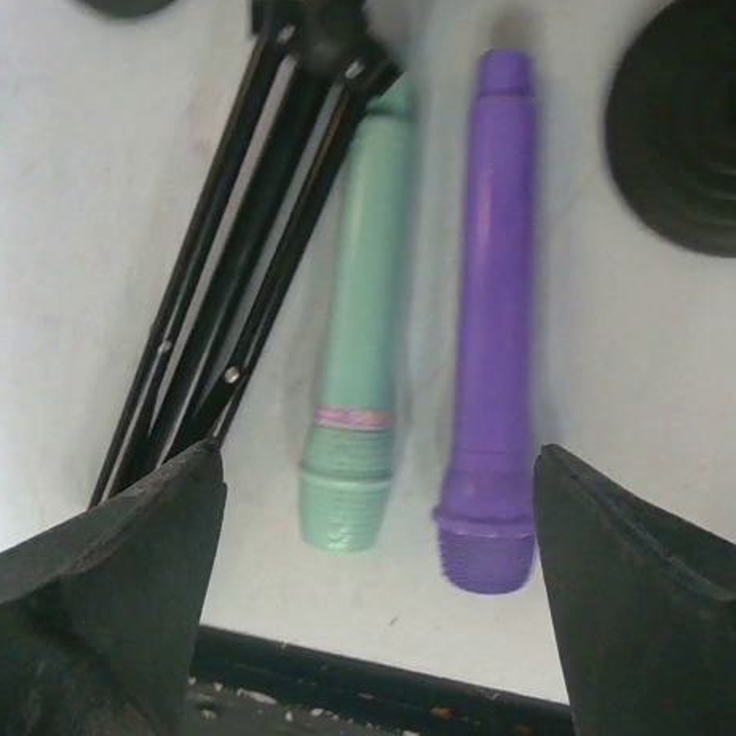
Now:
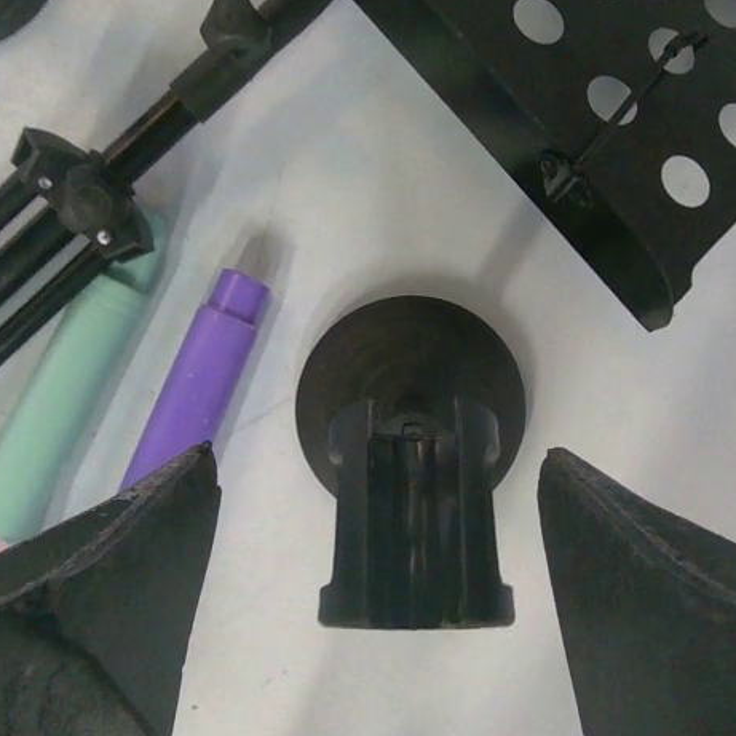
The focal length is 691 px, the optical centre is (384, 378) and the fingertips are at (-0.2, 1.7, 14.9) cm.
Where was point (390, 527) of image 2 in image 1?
out of view
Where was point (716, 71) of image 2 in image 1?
out of view
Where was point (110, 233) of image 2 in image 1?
[361, 60]
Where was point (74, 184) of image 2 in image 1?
[313, 15]
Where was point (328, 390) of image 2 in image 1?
[641, 136]
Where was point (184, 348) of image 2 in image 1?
[472, 149]
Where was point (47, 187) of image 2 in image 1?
[288, 39]
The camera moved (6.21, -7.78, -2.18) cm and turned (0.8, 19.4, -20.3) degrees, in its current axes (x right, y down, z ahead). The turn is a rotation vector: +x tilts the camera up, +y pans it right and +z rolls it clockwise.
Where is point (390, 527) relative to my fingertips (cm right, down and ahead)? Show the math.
Same point in image 1: out of view, so can't triangulate
Estimated depth ≈ 13.8 cm
Right of the camera = (x - centre x) * depth / focal length = (390 - 384) * 13.8 / 691 = 0.1 cm
Down from the camera = (y - centre y) * depth / focal length = (527 - 378) * 13.8 / 691 = 3.0 cm
Offset = (right, down, depth) - fingertips = (0.1, 3.0, 13.8) - (-0.2, 1.7, 14.9) = (0.3, 1.3, -1.1) cm
If I closed now, would that point be between the fingertips? yes
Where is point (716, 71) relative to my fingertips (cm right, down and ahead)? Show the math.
Same point in image 1: out of view, so can't triangulate
Estimated depth ≈ 28.4 cm
Right of the camera ≈ 13.8 cm
Down from the camera ≈ -12.8 cm
Offset = (right, down, depth) - fingertips = (13.8, -12.8, 28.4) - (-0.2, 1.7, 14.9) = (14.0, -14.5, 13.5) cm
If I closed now, would that point be between the fingertips? no
